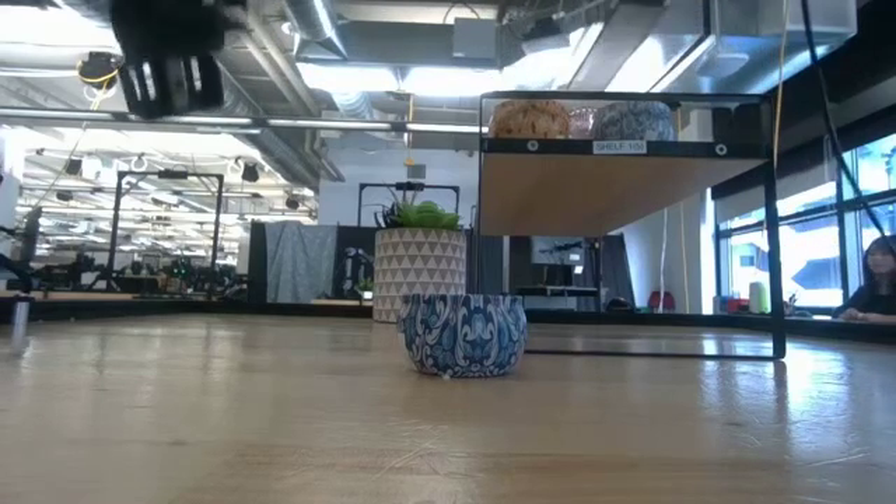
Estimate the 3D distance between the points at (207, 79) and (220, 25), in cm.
11.1
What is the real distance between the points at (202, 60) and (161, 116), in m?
0.049
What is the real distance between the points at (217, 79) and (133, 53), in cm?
6.1
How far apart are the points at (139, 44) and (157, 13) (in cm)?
3.4
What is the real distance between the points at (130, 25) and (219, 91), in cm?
7.8
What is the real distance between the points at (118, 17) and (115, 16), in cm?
0.2
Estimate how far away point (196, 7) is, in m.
0.235
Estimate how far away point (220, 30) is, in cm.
22.0
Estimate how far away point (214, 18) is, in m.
0.220
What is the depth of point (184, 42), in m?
0.267
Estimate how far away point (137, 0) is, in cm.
24.0
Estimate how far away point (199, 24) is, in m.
0.223
